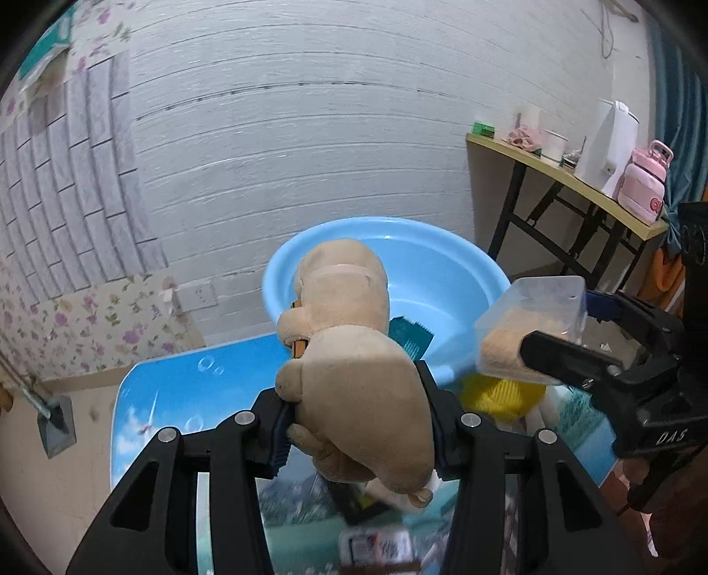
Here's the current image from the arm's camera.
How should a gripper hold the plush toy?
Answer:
Squeeze gently around its soft body.
Calculate the distance from the tan plush toy at pixel (350, 350) to the blue basin at pixel (443, 274). Round it.
Answer:
29 centimeters.
Which of the tan plush toy at pixel (350, 350) or the blue basin at pixel (443, 274) is the shorter distance from the camera?
Answer:
The tan plush toy.
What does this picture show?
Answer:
A black gripper holds a tan plush toy in front of a light blue basin, while another black gripper at the right is by a clear plastic container.
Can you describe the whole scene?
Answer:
A tan plush toy is held between black gripper jaws above a table with a blue printed surface, where a light blue basin and other items sit. A second black gripper reaches in from the right next to a clear plastic container. Behind them are a white brick-patterned wall and a wooden-topped table holding a white jug-like container and a pink bottle.
Now determine: the side table at pixel (571, 177) or the surface at (417, 429), which is farther from the camera?
Answer:
The side table at pixel (571, 177).
